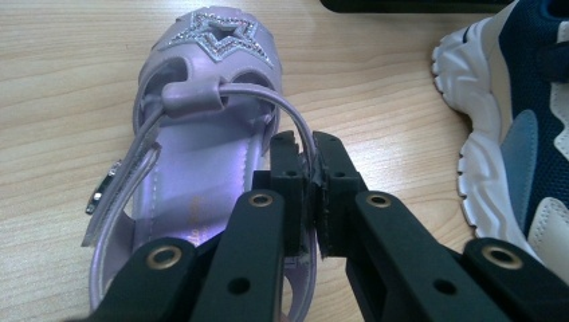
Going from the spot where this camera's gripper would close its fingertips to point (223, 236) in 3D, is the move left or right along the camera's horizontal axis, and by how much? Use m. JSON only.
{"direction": "left", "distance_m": 0.023}

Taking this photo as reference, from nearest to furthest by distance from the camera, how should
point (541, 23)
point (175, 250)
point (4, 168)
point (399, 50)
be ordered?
1. point (175, 250)
2. point (4, 168)
3. point (541, 23)
4. point (399, 50)

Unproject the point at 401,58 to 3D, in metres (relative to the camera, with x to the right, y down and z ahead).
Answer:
(0.099, -0.086, 0.244)

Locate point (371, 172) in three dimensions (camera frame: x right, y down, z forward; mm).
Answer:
(52, 7, 174)

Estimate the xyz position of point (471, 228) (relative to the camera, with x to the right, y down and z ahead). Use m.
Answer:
(0.112, 0.041, 0.173)

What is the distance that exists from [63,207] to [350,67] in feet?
0.64

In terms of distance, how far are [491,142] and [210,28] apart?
177mm

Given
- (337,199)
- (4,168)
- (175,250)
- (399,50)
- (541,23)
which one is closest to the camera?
(175,250)

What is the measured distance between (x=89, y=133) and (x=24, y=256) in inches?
2.32

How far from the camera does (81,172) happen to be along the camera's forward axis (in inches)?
5.16

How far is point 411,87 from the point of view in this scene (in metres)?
0.23

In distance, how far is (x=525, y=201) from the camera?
0.15m

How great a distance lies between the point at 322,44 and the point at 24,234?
209 millimetres

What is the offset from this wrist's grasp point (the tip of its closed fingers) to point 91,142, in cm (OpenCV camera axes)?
(-10.2, -1.1, 2.7)

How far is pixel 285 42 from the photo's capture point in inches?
8.41

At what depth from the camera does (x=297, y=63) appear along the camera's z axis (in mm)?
206

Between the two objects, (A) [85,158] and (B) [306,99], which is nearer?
(A) [85,158]

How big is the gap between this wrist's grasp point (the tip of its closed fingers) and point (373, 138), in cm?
9.2

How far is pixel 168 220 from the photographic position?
111 millimetres

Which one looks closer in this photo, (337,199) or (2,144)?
(337,199)

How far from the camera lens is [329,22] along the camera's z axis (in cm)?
24.2

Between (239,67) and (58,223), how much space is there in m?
0.10

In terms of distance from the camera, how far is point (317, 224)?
9.3cm

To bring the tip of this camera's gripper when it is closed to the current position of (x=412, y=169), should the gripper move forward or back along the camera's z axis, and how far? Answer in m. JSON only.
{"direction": "forward", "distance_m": 0.073}

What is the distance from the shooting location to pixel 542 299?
0.158 ft

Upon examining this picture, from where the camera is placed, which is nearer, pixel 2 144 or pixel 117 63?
pixel 2 144

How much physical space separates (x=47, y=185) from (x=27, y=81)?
6.2 cm
